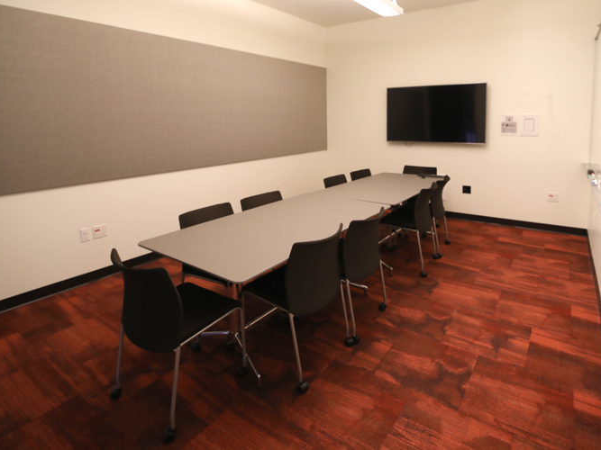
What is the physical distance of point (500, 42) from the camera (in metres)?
4.85

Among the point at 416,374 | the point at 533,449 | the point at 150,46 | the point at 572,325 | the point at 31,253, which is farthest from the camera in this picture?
the point at 150,46

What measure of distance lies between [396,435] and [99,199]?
11.2ft

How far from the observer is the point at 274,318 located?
302 centimetres

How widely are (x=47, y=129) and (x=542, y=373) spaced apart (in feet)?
13.9

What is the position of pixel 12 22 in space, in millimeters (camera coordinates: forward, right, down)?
(3034, -2314, -1632)

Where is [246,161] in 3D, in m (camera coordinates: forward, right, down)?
(5.34, -0.77, -0.91)

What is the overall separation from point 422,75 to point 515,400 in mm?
4851

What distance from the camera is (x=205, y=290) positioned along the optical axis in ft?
7.87

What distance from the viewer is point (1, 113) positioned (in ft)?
9.95

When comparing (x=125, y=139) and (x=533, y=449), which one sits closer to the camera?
(x=533, y=449)

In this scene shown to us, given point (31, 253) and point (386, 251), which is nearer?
point (31, 253)

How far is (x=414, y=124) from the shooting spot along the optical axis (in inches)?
225

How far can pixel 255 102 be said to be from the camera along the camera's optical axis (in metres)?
5.33

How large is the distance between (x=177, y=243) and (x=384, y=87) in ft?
15.7

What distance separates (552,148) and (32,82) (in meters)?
5.71

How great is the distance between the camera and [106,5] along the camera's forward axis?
3602mm

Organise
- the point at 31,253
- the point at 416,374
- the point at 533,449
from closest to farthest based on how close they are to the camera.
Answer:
1. the point at 533,449
2. the point at 416,374
3. the point at 31,253

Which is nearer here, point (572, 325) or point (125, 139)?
point (572, 325)

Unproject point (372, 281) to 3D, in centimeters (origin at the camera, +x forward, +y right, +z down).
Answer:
(361, 71, 55)

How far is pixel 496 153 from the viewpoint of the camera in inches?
203

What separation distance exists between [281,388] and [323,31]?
6126mm

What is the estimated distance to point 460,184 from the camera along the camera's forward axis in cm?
554
